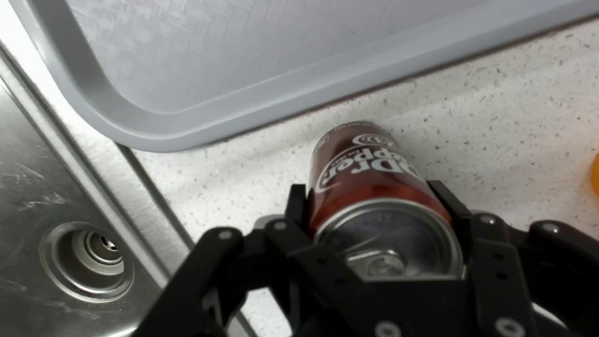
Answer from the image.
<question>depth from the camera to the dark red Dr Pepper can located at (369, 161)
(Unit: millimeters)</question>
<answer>Depth: 144 mm.</answer>
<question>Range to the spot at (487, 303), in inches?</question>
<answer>It's roughly 3.0 in from the lens.</answer>
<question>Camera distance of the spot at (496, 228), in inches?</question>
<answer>About 4.6 in.</answer>
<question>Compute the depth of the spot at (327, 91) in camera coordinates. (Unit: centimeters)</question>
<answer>I'd say 18.5 cm.</answer>
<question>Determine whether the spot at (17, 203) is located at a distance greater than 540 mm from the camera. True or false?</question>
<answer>false</answer>
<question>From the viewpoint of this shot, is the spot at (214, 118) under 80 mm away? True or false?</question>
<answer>false</answer>
